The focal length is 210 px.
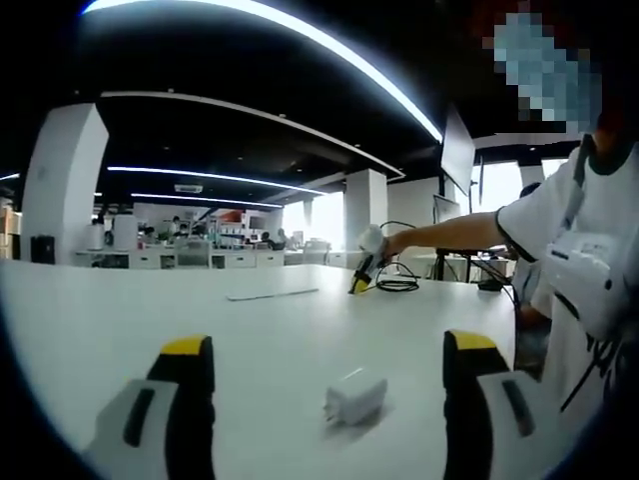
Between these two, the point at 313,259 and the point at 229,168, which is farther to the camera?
the point at 229,168

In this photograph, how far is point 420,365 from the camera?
0.715 ft

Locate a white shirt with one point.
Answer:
(533,217)

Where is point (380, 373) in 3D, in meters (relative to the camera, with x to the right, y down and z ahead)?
(0.070, 0.164, 0.213)

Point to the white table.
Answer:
(90,330)

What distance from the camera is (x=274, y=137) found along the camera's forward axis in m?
3.571

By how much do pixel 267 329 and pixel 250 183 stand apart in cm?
603.5

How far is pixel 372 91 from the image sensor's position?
241.1 cm

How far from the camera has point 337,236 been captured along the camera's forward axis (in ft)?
19.747

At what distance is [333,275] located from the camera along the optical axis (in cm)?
99.1

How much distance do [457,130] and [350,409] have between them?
1134mm

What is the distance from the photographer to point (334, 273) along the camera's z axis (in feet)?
3.429

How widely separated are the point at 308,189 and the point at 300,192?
28.2 cm

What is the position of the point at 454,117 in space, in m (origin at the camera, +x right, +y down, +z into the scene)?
(0.619, -0.576, 0.730)

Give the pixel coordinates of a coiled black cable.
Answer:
(396, 284)

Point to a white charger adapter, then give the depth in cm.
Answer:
(354, 396), 12.8 cm

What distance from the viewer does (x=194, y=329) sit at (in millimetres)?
298

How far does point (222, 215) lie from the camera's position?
5632 millimetres

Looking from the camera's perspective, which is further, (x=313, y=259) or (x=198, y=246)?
(x=313, y=259)

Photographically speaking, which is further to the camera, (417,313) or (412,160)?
(412,160)

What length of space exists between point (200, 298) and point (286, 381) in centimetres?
41.2
